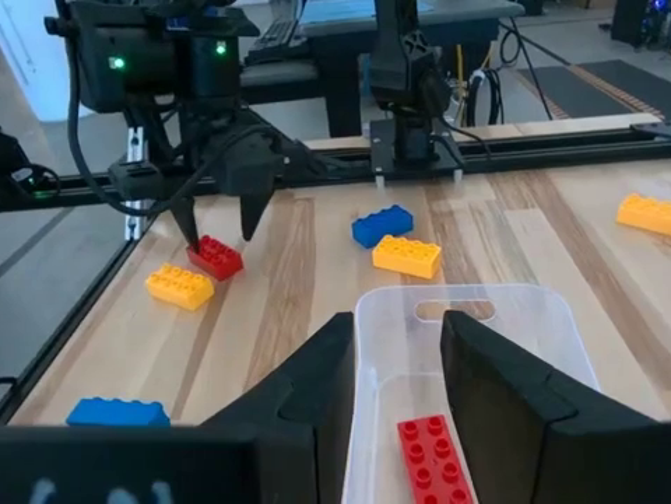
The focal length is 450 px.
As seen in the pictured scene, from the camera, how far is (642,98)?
130.02 inches

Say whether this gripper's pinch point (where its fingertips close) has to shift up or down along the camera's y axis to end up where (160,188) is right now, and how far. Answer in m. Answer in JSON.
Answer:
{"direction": "up", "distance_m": 0.074}

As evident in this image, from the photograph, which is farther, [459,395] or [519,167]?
[519,167]

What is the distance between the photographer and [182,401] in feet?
1.19

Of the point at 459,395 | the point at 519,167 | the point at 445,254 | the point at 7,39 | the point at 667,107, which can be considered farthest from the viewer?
the point at 7,39

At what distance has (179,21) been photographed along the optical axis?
35.7 cm

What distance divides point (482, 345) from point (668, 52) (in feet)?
18.40

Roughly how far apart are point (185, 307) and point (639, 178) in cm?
57.3

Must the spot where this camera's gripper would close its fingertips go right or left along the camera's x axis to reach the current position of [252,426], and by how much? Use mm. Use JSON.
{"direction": "left", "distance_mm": 26}

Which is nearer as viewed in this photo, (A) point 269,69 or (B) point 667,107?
(A) point 269,69

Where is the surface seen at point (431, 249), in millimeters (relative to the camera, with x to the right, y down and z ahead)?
(98, -2, 456)

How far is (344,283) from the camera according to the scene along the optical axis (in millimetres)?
462

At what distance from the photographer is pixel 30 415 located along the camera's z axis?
0.37m

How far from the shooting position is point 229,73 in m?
0.39

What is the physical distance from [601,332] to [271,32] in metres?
1.13

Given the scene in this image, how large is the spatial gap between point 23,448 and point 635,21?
5.89m

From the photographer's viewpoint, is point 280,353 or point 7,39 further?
point 7,39

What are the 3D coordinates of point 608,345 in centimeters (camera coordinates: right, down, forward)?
(22.0, 7.5, 35.2)

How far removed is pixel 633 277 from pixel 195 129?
42.6 centimetres

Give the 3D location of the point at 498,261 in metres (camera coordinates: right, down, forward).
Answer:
(0.169, 0.009, 0.461)

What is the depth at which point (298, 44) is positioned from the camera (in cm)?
104.5

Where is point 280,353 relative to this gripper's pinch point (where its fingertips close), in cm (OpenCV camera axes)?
(-6.3, 6.9, 28.4)

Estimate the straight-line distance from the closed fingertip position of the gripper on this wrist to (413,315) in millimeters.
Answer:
231

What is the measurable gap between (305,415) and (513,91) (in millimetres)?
4213

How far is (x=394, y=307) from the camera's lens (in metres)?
0.33

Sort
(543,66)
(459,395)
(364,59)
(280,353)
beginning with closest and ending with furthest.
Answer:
(459,395) → (280,353) → (364,59) → (543,66)

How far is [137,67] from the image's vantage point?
0.35m
